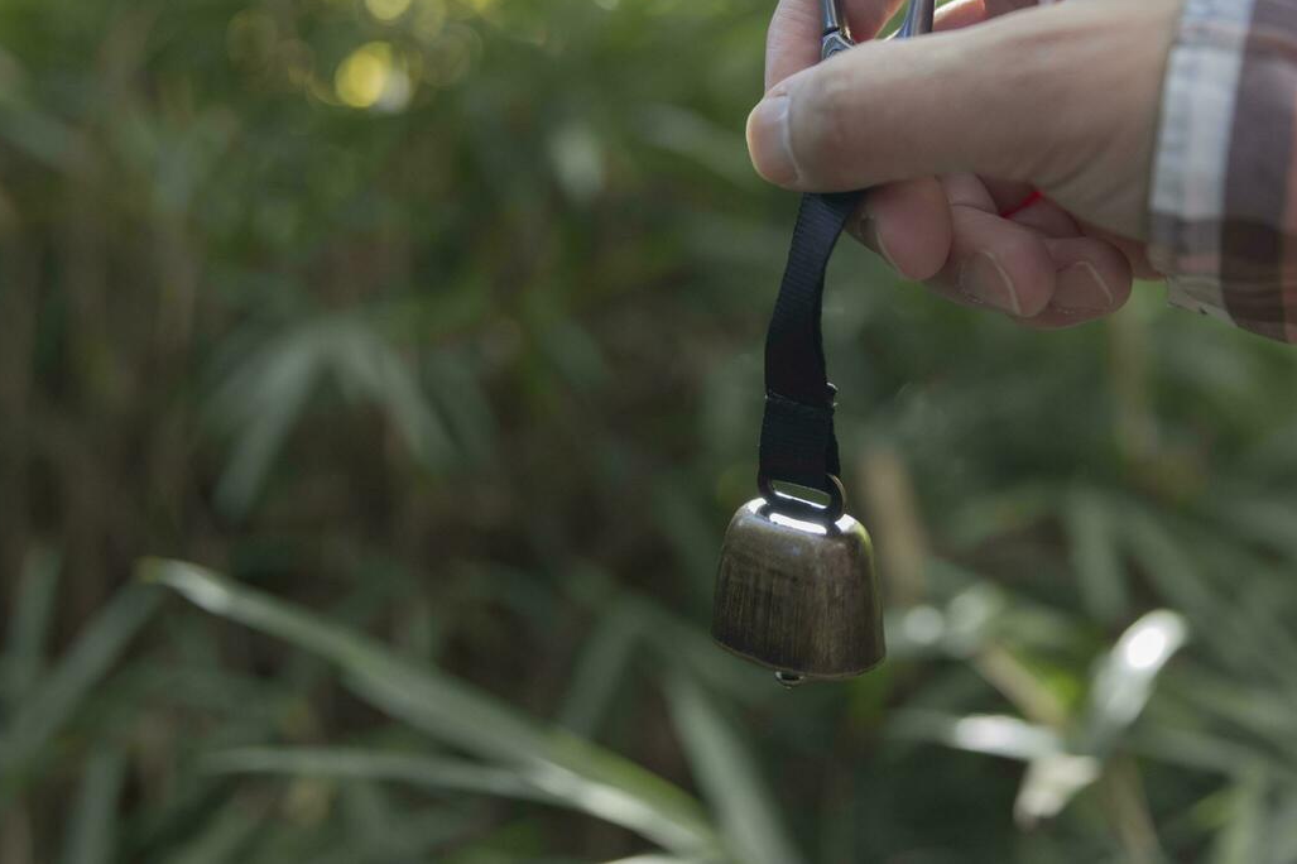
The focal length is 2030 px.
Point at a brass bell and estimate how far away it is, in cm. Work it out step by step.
Pixel: (798, 588)
Edges: (759, 483), (832, 677)
Span in the image = sqrt((832 - 759)^2 + (677 - 483)^2) = 207 px
Physical span: about 4.5 cm
Distance = focal length * physical span / span in the image = 2030 * 4.5 / 207 = 44.1 cm
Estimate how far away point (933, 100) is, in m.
0.41
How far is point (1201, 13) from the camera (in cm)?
39.5
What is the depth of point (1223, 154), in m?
0.39
